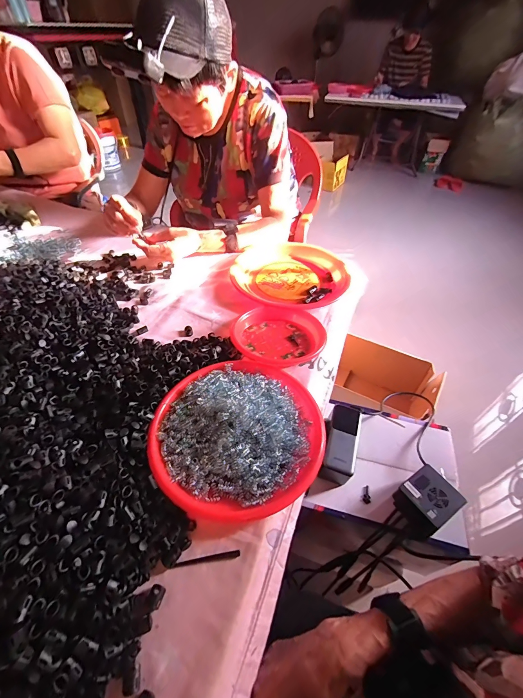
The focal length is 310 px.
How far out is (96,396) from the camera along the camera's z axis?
448 millimetres

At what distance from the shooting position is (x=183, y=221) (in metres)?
1.019

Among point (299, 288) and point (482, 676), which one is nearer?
point (482, 676)

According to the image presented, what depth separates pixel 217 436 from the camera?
401 millimetres

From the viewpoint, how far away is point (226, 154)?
788mm

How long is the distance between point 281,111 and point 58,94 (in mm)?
773

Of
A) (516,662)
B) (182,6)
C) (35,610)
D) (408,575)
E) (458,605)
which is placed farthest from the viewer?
(408,575)

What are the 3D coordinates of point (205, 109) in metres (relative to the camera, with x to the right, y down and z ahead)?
(-0.116, -0.499, 0.646)

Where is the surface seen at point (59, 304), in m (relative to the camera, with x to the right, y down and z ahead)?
(-0.353, -0.078, 0.541)

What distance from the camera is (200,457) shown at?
0.391 meters

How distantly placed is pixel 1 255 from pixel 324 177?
7.855 ft

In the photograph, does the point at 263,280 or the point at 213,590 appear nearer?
the point at 213,590

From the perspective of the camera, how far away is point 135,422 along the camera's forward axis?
412mm

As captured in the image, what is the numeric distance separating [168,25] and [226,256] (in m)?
0.403

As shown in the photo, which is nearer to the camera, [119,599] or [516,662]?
[516,662]

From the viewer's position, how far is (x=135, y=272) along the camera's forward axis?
2.286 ft

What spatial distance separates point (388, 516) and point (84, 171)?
1.425 meters

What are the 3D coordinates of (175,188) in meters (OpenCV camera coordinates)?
(-0.251, -0.467, 0.904)

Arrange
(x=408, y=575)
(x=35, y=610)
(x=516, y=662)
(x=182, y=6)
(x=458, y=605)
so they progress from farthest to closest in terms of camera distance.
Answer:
(x=408, y=575), (x=182, y=6), (x=458, y=605), (x=35, y=610), (x=516, y=662)

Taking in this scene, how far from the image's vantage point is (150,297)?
64.2 cm

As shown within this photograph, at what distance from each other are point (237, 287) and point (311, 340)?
0.664 feet

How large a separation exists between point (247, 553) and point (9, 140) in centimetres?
137.9

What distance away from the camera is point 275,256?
0.853 meters
